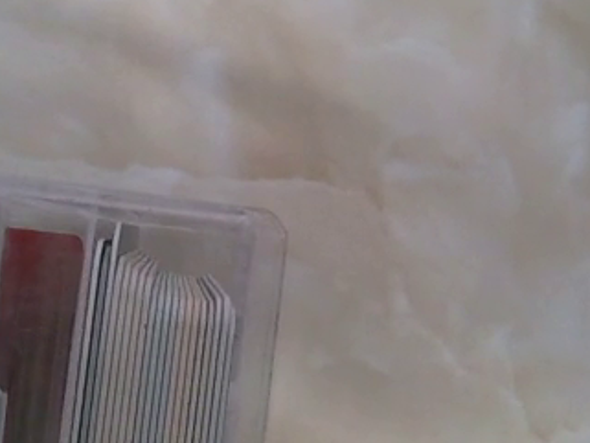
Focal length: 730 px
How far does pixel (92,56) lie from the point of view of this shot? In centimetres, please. 13.8 cm
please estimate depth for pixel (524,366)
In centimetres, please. 16.6 cm
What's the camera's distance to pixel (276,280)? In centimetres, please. 14.8 cm
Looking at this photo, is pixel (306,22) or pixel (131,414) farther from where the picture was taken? pixel (306,22)
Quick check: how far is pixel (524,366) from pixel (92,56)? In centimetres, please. 11.5 cm
